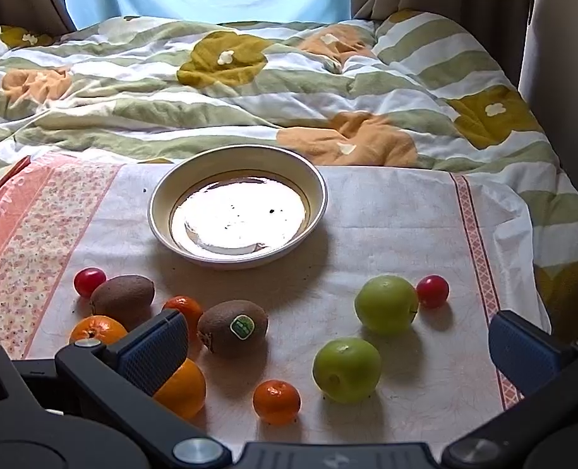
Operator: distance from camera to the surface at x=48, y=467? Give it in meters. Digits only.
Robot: 0.052
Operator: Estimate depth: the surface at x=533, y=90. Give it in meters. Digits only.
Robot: 1.347
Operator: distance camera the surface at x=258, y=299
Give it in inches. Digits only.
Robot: 18.0
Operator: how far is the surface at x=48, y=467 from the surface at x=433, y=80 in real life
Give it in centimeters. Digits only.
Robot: 124.4
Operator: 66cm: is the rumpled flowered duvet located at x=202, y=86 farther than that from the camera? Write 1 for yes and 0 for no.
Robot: 1
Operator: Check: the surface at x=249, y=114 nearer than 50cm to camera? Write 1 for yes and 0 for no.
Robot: 0
